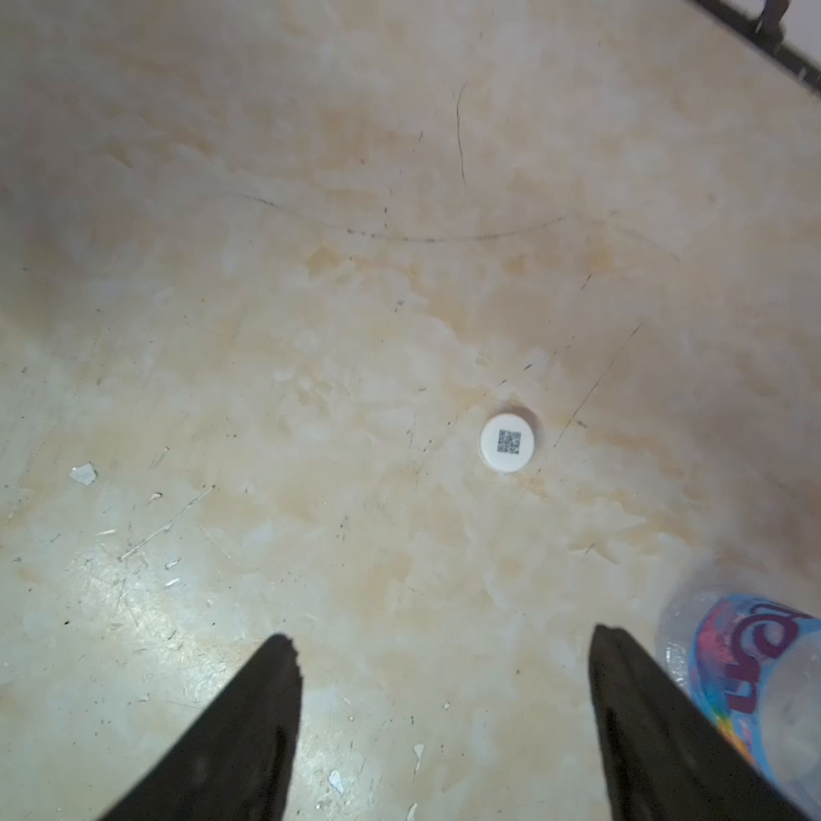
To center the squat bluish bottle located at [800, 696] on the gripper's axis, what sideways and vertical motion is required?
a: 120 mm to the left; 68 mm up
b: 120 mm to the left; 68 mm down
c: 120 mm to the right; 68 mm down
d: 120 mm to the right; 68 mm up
c
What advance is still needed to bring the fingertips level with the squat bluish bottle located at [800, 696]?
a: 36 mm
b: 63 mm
a
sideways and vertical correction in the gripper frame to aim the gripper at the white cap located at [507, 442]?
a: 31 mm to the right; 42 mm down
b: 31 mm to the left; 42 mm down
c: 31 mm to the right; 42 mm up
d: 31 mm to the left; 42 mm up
a
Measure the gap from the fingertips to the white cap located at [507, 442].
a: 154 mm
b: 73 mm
a
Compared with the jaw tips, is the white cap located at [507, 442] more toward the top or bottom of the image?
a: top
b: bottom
a
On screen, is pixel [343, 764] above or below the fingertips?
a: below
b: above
a
